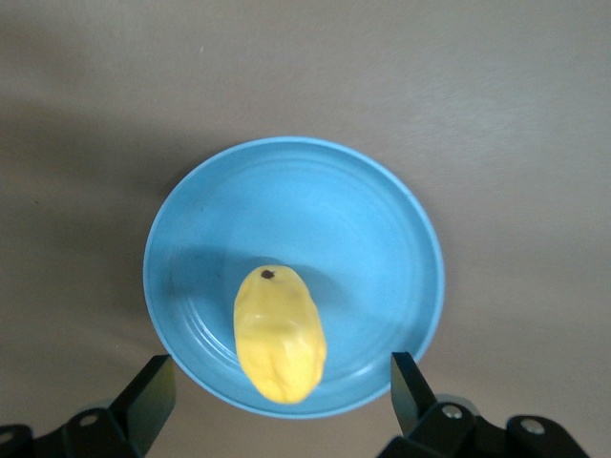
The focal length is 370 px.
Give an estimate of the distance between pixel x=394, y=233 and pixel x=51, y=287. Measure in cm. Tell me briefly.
About 25.6 cm, straight-line.
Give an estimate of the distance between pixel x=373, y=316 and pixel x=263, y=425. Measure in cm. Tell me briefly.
About 12.9 cm, straight-line.
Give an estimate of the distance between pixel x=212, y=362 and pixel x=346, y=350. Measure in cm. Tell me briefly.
About 9.7 cm, straight-line.
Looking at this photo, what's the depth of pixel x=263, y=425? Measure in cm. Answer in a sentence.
It's 29.2 cm away.
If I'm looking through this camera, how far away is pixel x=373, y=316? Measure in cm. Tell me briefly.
Maybe 25.8 cm.
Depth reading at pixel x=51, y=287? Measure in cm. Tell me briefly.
Somewhere near 27.6 cm.
